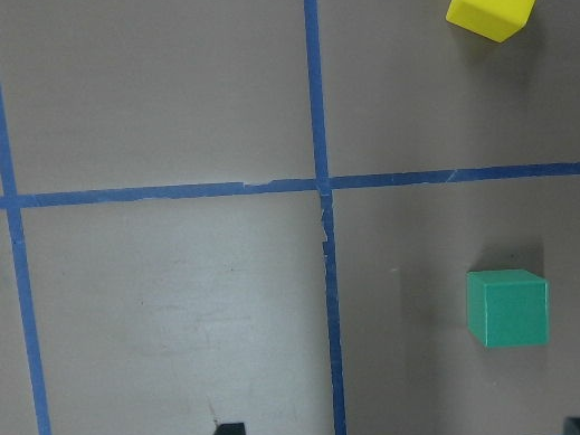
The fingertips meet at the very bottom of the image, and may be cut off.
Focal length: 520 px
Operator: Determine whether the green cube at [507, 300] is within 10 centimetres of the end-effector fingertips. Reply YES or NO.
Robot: NO
